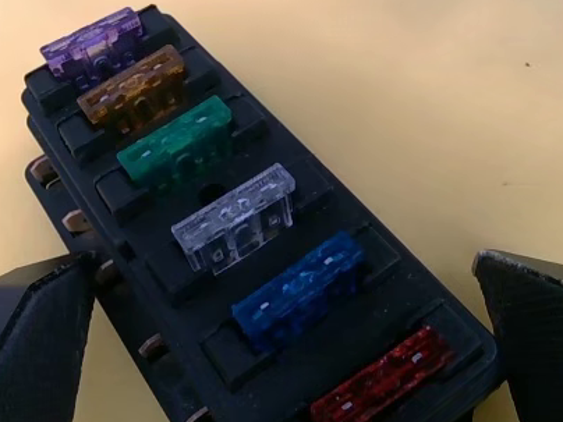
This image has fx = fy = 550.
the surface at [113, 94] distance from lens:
10.7cm
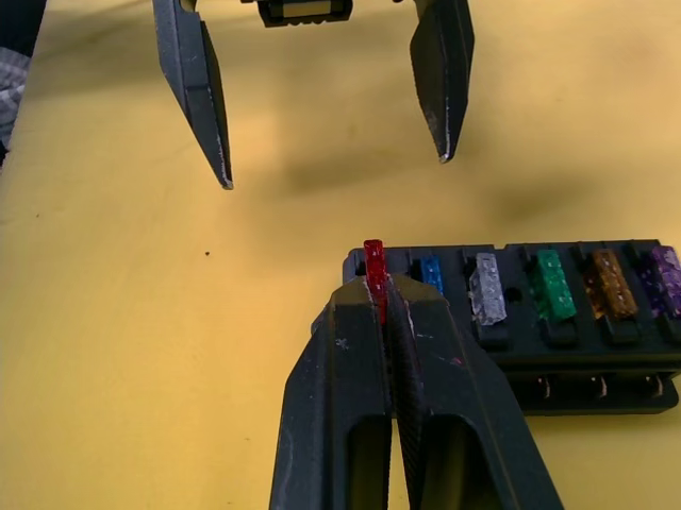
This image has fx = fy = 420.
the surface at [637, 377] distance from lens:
12.2cm
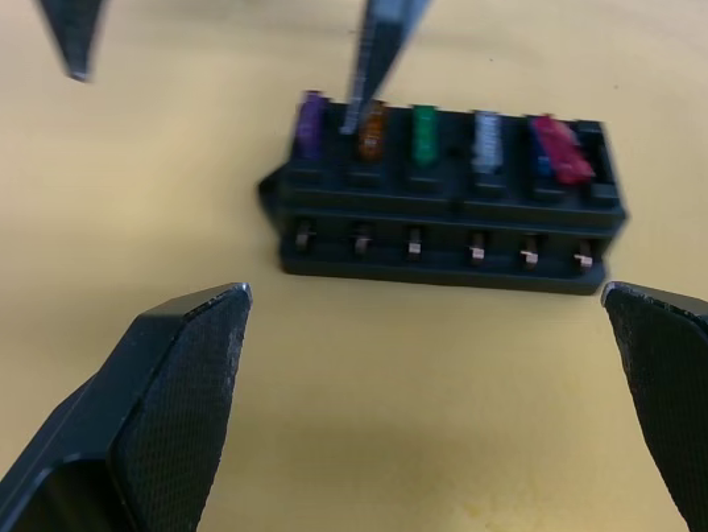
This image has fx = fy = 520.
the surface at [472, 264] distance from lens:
14.8cm
